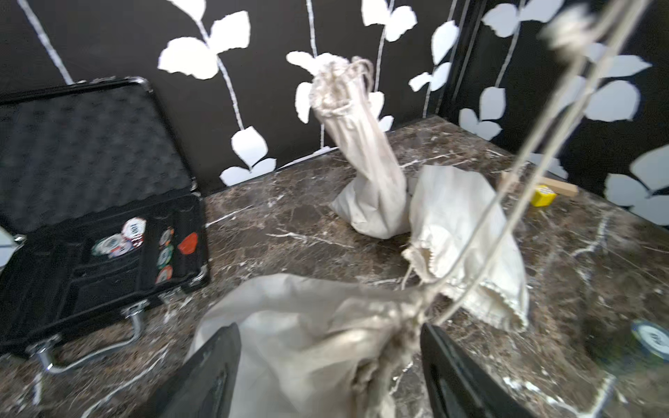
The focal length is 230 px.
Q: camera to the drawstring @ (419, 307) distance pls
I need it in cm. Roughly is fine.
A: Approximately 11 centimetres.
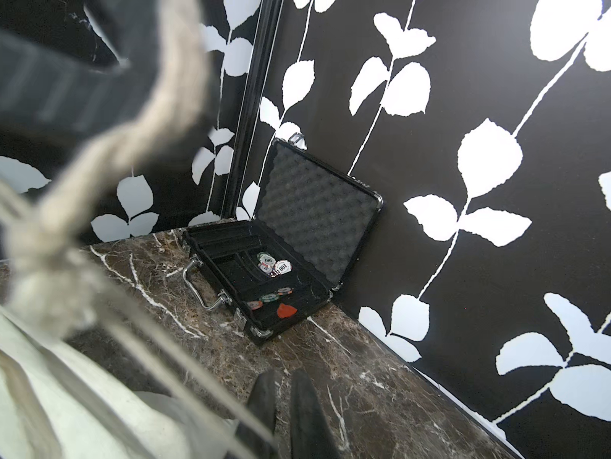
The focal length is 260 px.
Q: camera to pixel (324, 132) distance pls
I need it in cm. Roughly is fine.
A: Approximately 58 centimetres.
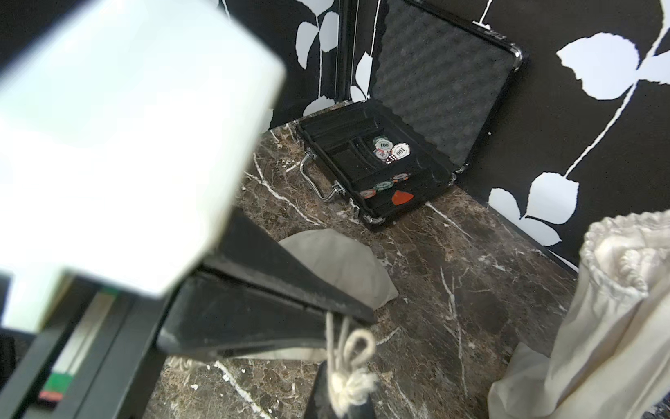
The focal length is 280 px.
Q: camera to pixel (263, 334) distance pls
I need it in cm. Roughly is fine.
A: Approximately 10 centimetres.
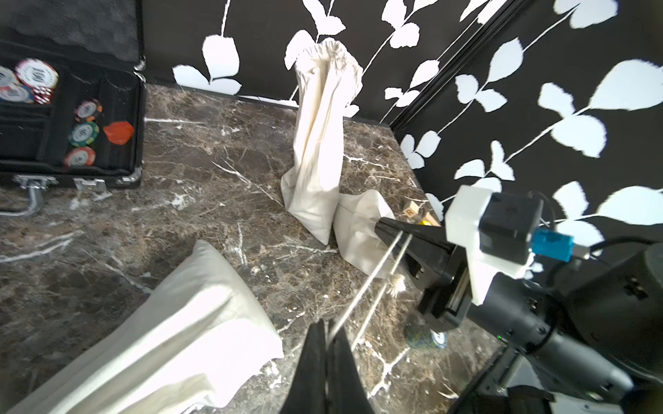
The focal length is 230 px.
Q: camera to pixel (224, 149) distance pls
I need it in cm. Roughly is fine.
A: Approximately 46 centimetres.
